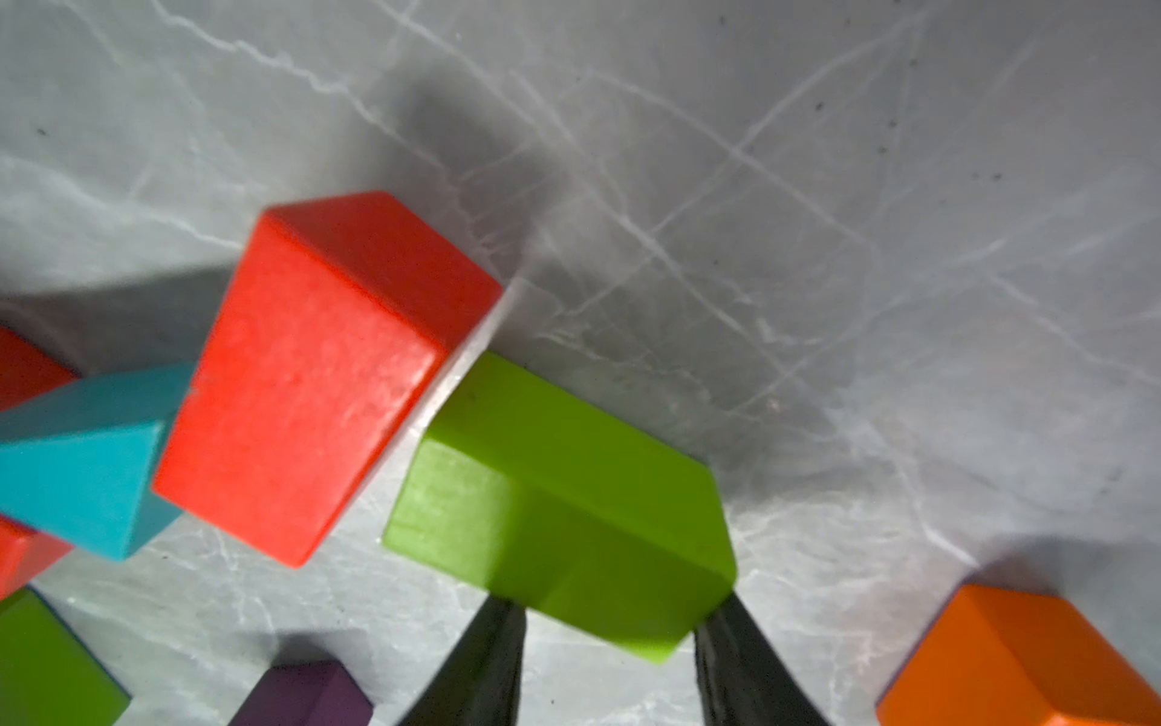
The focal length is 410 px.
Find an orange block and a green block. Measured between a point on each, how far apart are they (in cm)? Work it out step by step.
Orange block: pixel (1013, 661), depth ≈ 9.5 cm
Green block: pixel (550, 505), depth ≈ 7.1 cm
Difference across the image ≈ 11.5 cm
Depth difference = 9.5 − 7.1 = 2.4 cm
Total distance = √(difference across the image² + depth difference²) = √(11.5² + 2.4²) = 11.7 cm
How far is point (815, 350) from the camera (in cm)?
8.8
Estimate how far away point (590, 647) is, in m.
0.132
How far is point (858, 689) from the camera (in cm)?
13.3
